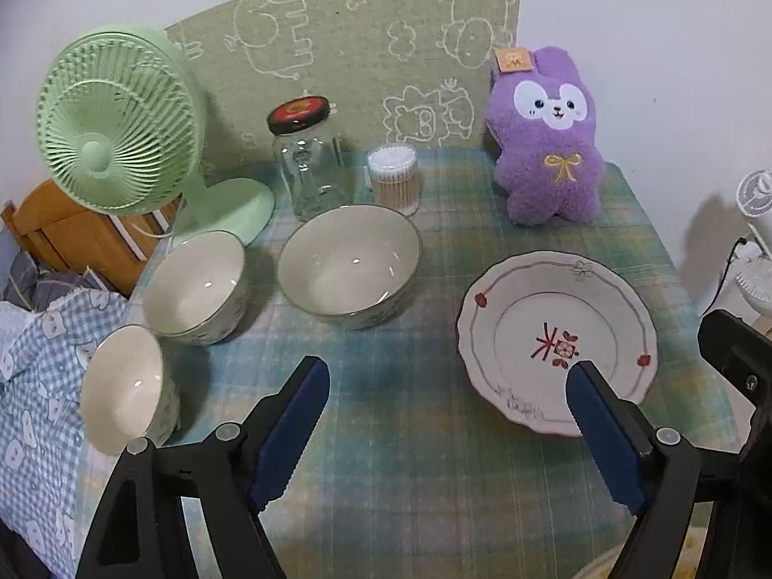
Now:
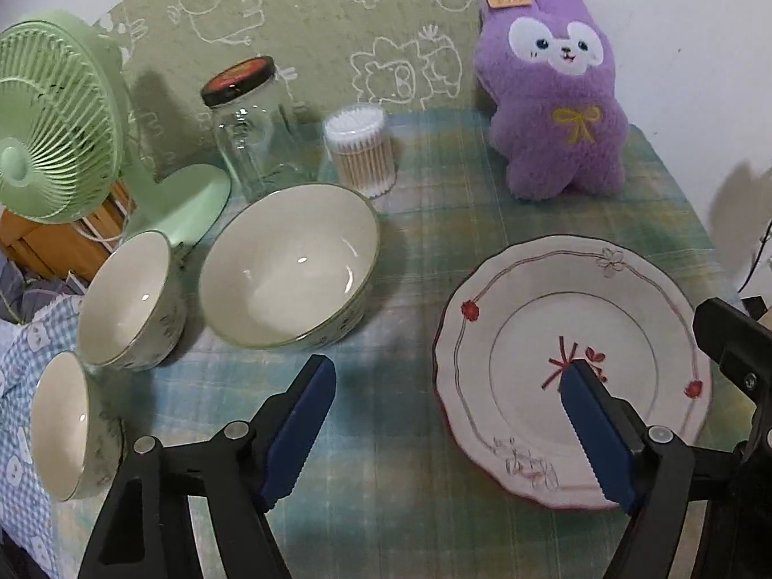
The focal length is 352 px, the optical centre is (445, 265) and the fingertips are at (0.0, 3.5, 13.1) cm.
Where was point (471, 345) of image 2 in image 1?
[481, 324]
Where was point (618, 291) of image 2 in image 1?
[589, 292]
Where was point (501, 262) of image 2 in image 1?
[502, 268]
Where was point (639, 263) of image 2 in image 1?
[605, 272]
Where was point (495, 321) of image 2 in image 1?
[498, 309]
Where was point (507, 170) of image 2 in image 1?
[508, 201]
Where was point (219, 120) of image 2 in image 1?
[280, 146]
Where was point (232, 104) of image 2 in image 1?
[295, 135]
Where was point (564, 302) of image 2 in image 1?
[548, 298]
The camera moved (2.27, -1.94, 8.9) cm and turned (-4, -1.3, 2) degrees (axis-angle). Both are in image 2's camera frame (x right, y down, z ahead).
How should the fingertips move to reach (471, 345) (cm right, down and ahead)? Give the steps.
Same point in image 1: (481, 324)
Lens distortion: small
Without the rotation = (481, 324) rotated by (4, 1.3, -2) degrees = (490, 298)
Disparity in y = 298 − 345 = -47 px
Pixels from centre = 298 − 265 = 33 px
Depth = (focal length × move down − pixels from centre × move ahead) / disparity = (352 × (-1.94) − 33 × 8.9) / (-47) = (-682.88 − 293.7) / (-47) = -976.58 / (-47) = 20.8 cm
Right of the camera = (x − centre x) × depth / focal length = (471 − 445) × 20.8 / 352 = 1.5 cm
Down from the camera = (y − centre y) × depth / focal length = (345 − 265) × 20.8 / 352 = 4.7 cm
Offset = (right, down, depth) − fingertips = (1.5, 4.7, 20.8) − (0.0, 3.5, 13.1) = (1.5, 1.2, 7.7) cm
Between the fingers? no
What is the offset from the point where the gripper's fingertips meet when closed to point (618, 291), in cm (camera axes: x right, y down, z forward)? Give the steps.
Same point in image 1: (589, 292)
Lens distortion: large, but it mostly cancels out here
Without the rotation = (589, 292) rotated by (4, 1.3, -2) degrees = (598, 262)
Disparity in y = 262 − 291 = -29 px
Pixels from centre = 262 − 265 = -3 px
Depth = (focal length × move down − pixels from centre × move ahead) / disparity = (352 × (-1.94) − (-3) × 8.9) / (-29) = (-682.88 − (-26.7)) / (-29) = -656.18 / (-29) = 22.6 cm
Right of the camera ≈ 12.2 cm
Down from the camera ≈ 1.9 cm
Offset = (right, down, depth) − fingertips = (12.2, 1.9, 22.6) − (0.0, 3.5, 13.1) = (12.2, -1.6, 9.5) cm
Between the fingers? no
